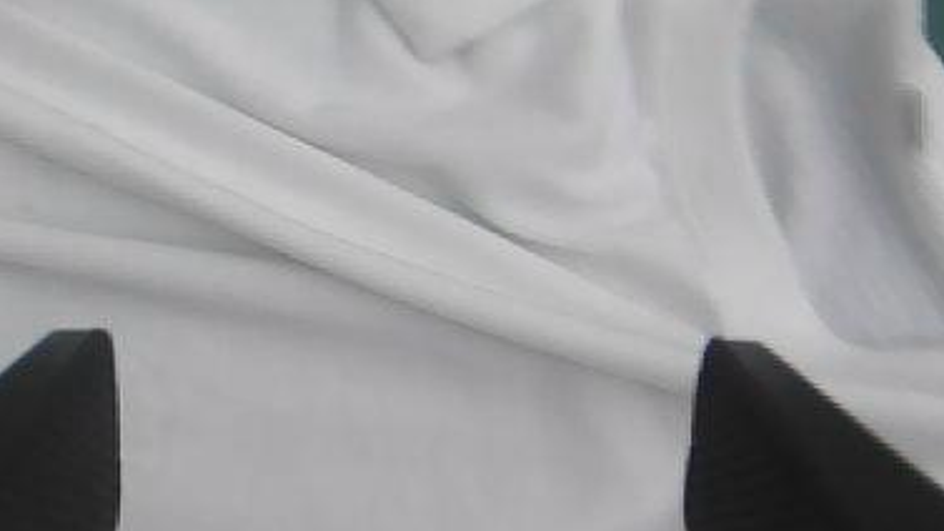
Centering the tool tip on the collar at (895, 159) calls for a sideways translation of 13.3cm to the right.
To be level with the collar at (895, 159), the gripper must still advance 20.2cm.
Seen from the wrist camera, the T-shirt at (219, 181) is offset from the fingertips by 4.8cm to the left.
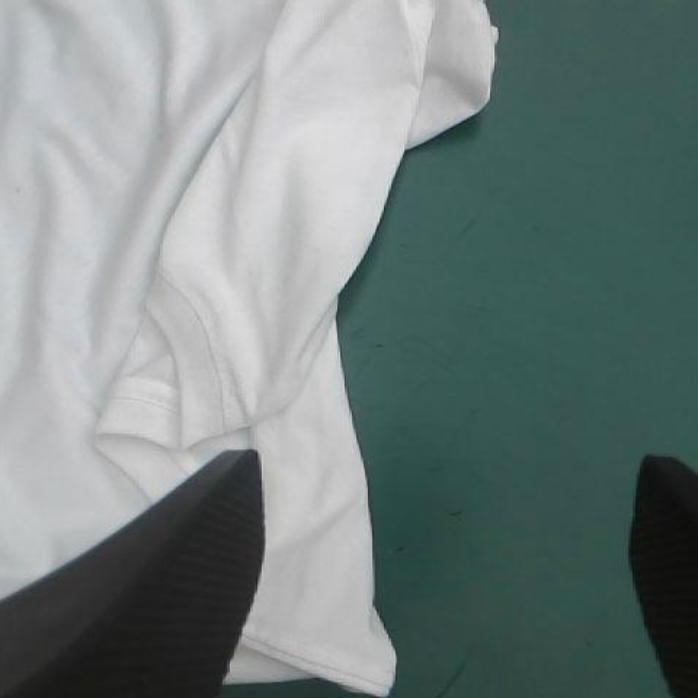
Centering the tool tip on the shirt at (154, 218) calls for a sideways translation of 14.6cm to the left.
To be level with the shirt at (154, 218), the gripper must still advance 25.1cm.
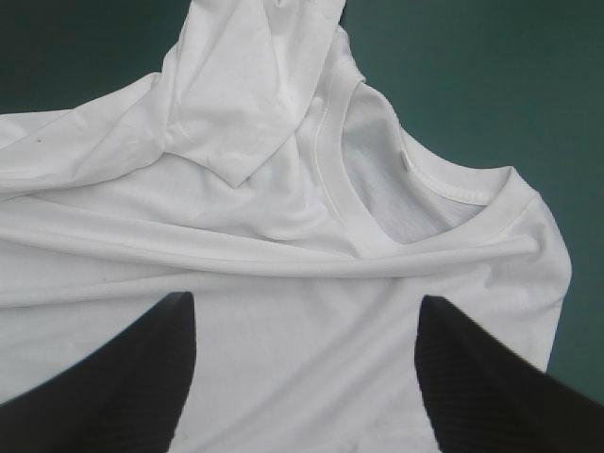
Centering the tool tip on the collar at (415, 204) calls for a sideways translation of 8.1cm to the right.
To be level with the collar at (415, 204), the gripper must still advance 21.5cm.
